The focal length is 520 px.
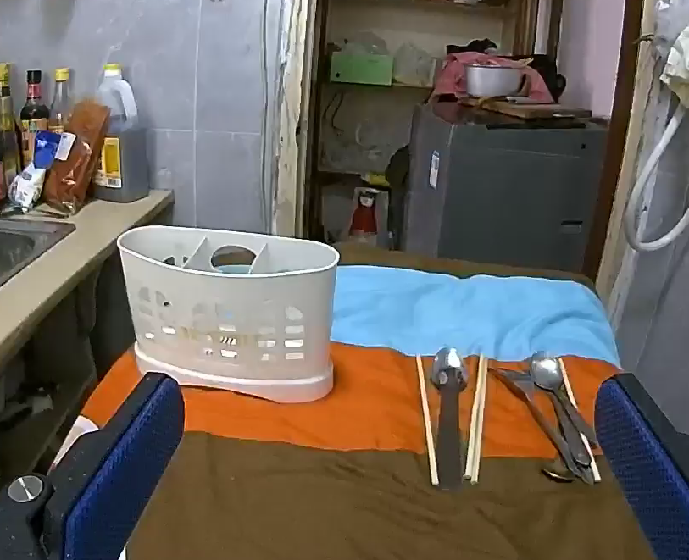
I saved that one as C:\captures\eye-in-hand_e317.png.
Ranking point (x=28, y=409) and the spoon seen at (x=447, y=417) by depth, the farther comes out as point (x=28, y=409).
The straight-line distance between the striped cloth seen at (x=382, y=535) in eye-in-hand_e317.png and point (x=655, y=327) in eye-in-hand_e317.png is 0.989 metres.
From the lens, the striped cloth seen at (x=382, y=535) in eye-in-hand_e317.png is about 0.311 metres away.
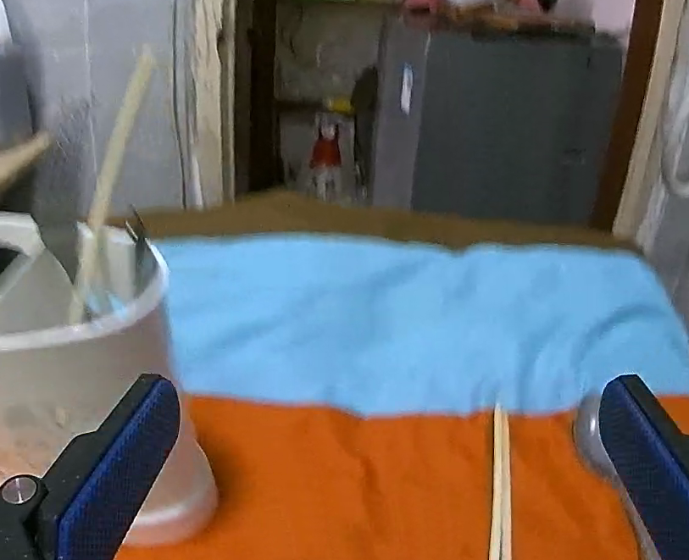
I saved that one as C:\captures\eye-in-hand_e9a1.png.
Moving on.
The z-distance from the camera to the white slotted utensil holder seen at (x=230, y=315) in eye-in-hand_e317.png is 0.400 metres.
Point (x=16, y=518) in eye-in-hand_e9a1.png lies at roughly 0.062 metres from the camera.
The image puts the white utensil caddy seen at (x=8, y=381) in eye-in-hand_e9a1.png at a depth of 0.135 metres.
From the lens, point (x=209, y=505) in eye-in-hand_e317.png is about 0.329 metres away.
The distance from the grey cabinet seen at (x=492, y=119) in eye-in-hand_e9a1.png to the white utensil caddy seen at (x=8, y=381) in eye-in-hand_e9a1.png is 1.075 metres.
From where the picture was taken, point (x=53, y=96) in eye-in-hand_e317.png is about 0.885 metres away.
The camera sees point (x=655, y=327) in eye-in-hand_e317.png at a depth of 1.029 metres.
